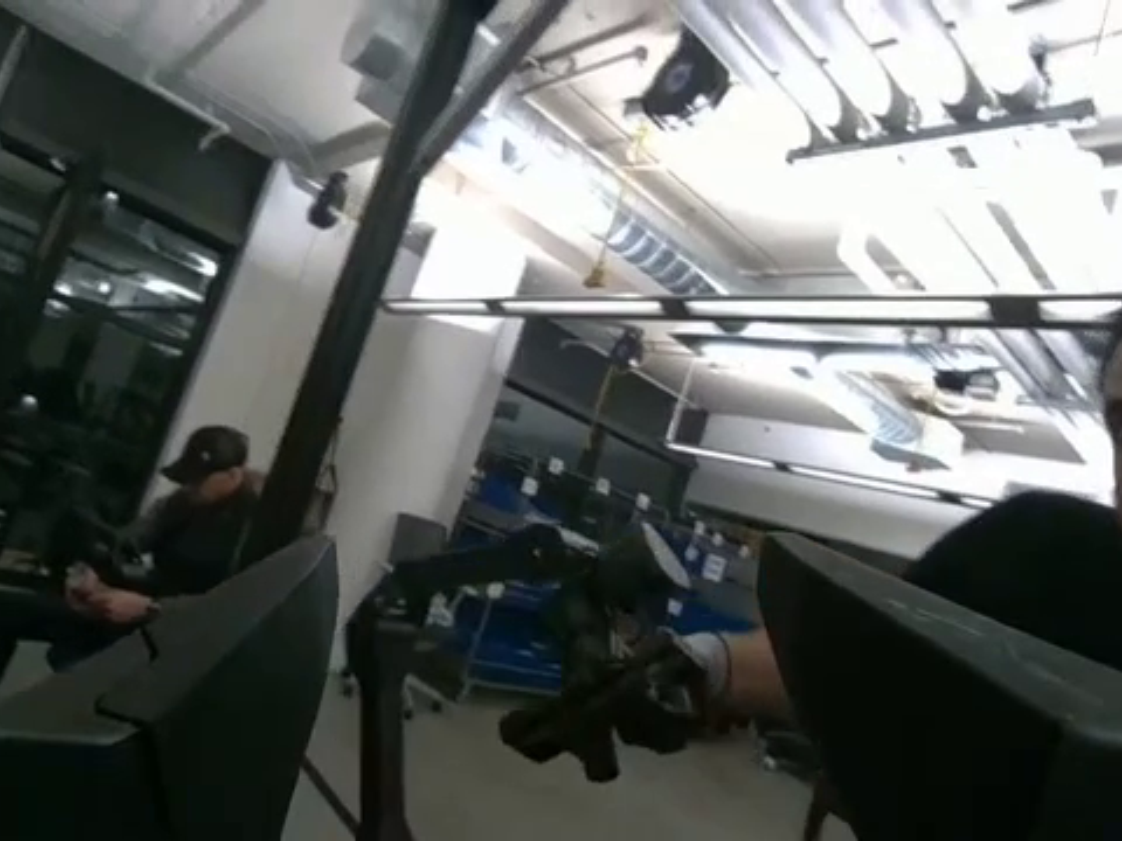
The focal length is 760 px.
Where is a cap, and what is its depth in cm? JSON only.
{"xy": [213, 452], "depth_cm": 246.7}
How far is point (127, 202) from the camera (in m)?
4.781
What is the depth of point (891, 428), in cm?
463.5
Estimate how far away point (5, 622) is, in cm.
244.8
